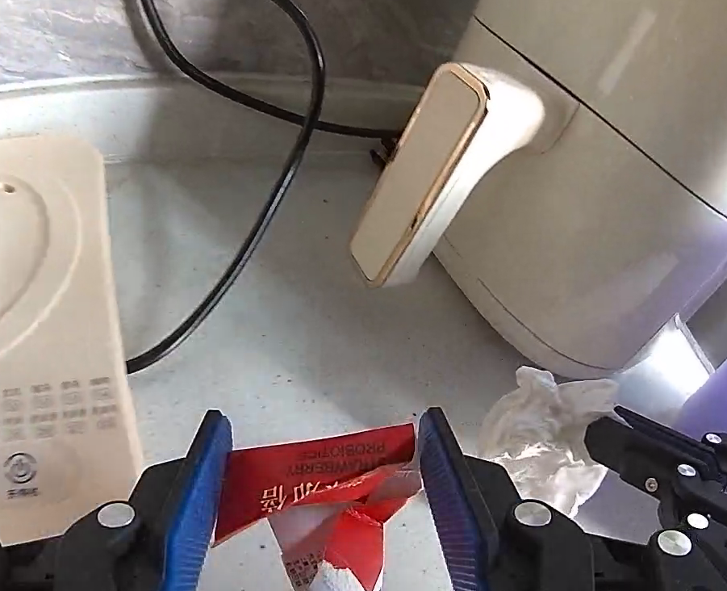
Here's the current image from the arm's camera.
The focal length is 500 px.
A straight line from point (645, 504) to the red wrapper at pixel (315, 489) would be 22.7 centimetres long.
Of the red wrapper at pixel (315, 489) and point (481, 396), the one in front from the camera's view is the red wrapper at pixel (315, 489).
Point (574, 316) is at a depth of 23.1 centimetres.
Point (645, 504) has a depth from the camera of 23.0 centimetres.
Measured from the camera, point (528, 291) is 24.0 centimetres away.
The distance between the lens and point (102, 391) is 14.8 centimetres.
